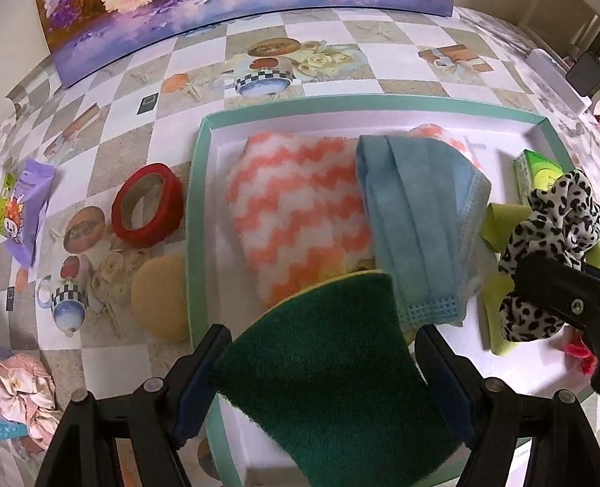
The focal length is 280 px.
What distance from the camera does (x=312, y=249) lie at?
114 millimetres

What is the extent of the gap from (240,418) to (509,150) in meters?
0.279

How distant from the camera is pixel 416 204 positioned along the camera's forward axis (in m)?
0.102

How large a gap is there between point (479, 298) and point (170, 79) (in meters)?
0.325

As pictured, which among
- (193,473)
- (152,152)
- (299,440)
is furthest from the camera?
(152,152)

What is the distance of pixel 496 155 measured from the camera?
17.7cm

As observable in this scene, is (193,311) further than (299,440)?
Yes

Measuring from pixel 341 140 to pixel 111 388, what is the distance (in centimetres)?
21.0

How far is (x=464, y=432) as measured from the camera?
0.056m

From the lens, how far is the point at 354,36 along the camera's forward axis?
0.769ft

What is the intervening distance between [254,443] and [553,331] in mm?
155

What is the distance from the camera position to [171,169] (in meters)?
0.186

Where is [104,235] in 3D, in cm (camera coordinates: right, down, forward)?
(-14.7, -0.7, 17.2)

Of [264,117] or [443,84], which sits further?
[443,84]

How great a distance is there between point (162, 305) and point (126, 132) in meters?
0.173

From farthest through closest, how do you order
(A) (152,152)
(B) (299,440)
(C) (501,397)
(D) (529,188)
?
(A) (152,152) > (D) (529,188) > (B) (299,440) > (C) (501,397)

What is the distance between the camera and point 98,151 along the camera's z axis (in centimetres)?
20.2

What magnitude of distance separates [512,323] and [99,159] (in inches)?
12.31

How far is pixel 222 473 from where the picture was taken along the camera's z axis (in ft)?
0.317

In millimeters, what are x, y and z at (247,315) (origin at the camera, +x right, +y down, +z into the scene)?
(-29, 39, 147)

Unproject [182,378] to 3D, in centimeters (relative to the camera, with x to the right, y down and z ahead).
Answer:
(-3.7, 4.1, 7.4)

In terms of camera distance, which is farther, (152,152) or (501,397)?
(152,152)

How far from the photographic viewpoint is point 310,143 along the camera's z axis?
0.446ft
